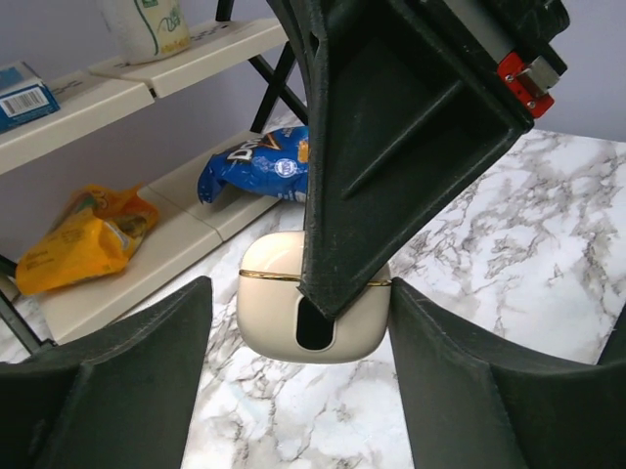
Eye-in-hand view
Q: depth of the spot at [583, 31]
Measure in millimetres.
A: 534 millimetres from the camera.
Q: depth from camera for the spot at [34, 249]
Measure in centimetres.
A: Somewhere near 47.4 centimetres.
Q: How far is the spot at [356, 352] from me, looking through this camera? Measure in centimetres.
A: The depth is 12.8 centimetres.
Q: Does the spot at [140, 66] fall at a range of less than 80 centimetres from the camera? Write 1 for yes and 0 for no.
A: 1
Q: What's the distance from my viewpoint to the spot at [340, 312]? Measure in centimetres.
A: The spot at [340, 312] sits about 12.7 centimetres away.
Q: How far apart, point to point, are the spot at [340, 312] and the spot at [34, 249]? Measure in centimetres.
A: Around 50.0 centimetres, point to point.
